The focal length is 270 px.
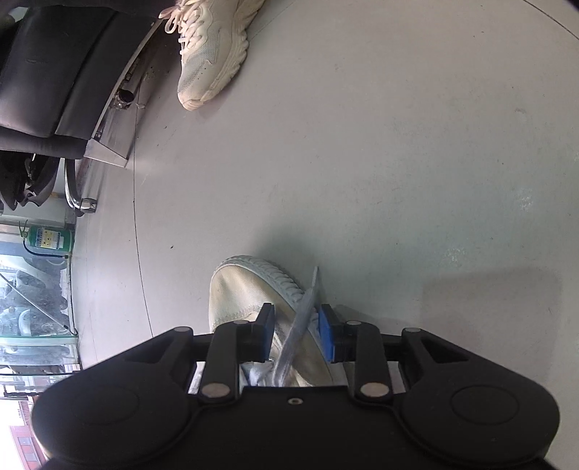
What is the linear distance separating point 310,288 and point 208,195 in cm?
16.7

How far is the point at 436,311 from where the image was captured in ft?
0.423

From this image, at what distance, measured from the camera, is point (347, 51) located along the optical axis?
179mm

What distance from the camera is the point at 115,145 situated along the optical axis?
0.671 meters

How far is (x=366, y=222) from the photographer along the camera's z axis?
0.529ft

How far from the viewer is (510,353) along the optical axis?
9.8cm

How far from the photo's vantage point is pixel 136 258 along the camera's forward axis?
0.403 metres

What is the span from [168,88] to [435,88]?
51.5cm

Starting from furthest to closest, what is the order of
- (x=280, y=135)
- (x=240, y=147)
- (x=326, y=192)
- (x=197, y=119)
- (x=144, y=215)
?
(x=144, y=215) → (x=197, y=119) → (x=240, y=147) → (x=280, y=135) → (x=326, y=192)

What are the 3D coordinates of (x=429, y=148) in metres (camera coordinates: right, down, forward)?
(0.081, -0.059, 0.138)

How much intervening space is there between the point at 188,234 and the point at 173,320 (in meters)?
0.110

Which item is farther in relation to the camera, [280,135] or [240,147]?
[240,147]

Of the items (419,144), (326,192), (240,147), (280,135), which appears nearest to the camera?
(419,144)

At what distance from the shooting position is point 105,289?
55.5 cm

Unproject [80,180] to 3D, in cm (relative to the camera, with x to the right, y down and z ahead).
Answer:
(-120.4, -37.5, 112.1)

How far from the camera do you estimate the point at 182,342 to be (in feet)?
0.253

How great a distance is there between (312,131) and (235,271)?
0.121 meters

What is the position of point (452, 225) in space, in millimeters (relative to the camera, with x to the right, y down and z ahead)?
(87, -12, 128)

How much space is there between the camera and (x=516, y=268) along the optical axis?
0.103 metres

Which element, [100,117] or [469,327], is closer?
[469,327]

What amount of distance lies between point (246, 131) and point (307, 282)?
0.161m

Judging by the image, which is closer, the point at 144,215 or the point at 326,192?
the point at 326,192

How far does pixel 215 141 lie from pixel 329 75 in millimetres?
151
